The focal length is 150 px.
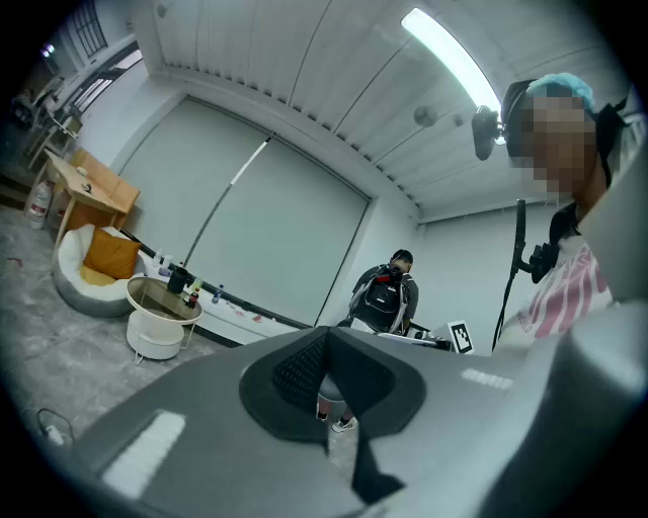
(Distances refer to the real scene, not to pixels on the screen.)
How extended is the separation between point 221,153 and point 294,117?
104.8cm

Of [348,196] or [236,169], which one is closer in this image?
[236,169]

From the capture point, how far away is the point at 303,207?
191.3cm

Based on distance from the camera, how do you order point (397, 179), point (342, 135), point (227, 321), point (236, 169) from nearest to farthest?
point (227, 321) < point (236, 169) < point (342, 135) < point (397, 179)

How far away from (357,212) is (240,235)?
1655mm

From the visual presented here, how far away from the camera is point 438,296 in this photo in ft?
5.878

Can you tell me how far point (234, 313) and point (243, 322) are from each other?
5.94 inches

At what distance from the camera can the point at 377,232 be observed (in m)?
2.136

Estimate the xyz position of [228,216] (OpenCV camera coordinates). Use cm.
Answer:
(-110.7, -44.7, 155.3)

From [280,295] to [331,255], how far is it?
835 millimetres

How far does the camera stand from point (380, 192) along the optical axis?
219.6 centimetres

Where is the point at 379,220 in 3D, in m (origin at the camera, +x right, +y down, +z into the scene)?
(0.800, -0.520, 2.165)

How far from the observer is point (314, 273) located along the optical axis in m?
1.939

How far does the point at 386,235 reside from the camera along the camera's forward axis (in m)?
2.213

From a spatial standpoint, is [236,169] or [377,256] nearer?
[236,169]

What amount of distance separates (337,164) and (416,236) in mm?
1826

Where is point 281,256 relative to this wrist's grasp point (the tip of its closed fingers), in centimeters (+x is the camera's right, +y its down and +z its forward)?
(-52.4, -3.6, 167.5)

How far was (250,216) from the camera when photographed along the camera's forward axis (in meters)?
1.654

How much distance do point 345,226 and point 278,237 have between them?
0.952 meters

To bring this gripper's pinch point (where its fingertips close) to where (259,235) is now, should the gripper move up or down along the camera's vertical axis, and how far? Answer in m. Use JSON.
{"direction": "up", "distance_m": 0.284}

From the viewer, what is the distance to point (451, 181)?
1633mm

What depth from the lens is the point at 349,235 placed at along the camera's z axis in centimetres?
217.9

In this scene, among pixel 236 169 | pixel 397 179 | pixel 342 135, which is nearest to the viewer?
pixel 236 169

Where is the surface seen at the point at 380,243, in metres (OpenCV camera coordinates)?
(0.801, -0.171, 2.151)

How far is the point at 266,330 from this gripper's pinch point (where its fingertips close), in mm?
1704

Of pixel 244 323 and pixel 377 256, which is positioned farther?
pixel 377 256

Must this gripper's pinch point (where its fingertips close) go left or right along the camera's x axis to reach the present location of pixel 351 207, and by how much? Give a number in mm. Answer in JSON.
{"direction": "right", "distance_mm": 392}
